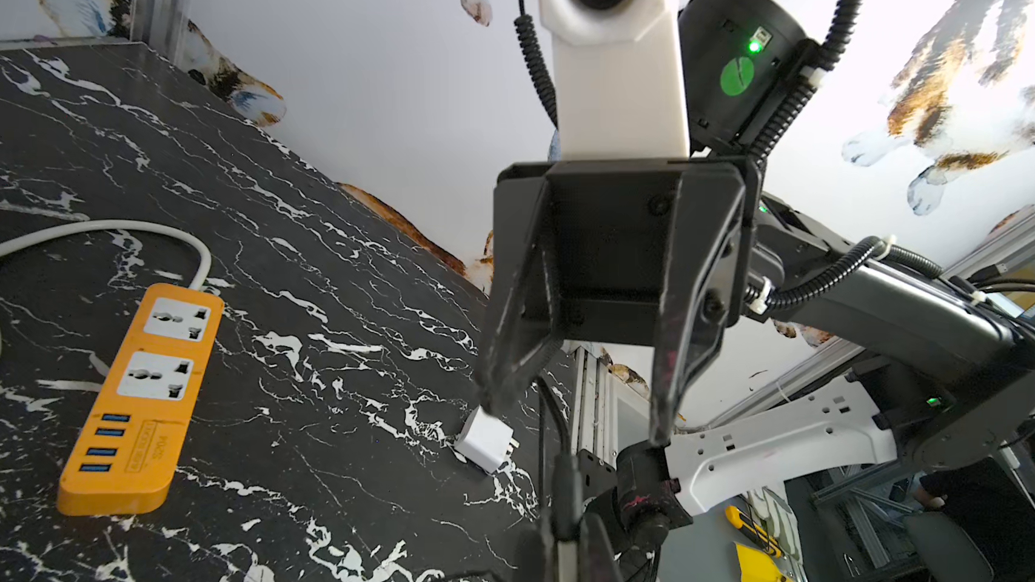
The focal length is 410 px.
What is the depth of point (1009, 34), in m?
0.455
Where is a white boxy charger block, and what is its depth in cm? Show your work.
Location: (485, 442)
Opposite edges: (464, 425), (508, 457)
Span in the image = sqrt((508 - 464)^2 + (457 - 425)^2) = 54 px
True span ≈ 6.0 cm
Depth = focal length * true span / span in the image = 410 * 6.0 / 54 = 45.6 cm
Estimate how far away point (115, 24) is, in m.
0.501
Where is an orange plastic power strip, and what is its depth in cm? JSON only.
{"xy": [121, 464], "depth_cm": 25.6}
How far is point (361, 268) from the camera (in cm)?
51.9
